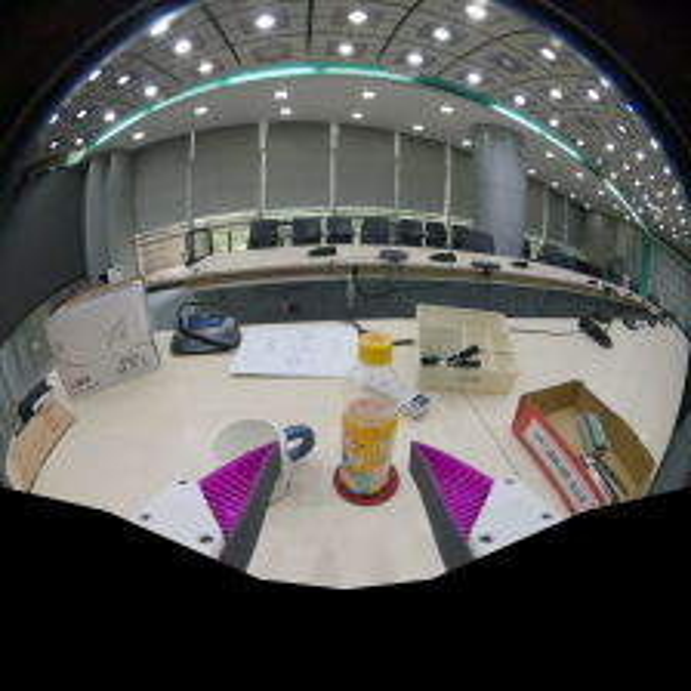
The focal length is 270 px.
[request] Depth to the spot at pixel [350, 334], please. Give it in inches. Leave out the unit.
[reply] 27.7
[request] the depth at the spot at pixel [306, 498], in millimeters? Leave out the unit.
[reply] 307
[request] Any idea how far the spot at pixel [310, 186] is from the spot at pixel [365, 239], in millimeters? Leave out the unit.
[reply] 1560
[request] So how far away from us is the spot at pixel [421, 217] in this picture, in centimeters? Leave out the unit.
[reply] 544.1
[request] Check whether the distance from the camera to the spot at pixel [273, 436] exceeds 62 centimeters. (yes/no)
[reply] no
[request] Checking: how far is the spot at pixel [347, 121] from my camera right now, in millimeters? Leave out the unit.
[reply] 3873
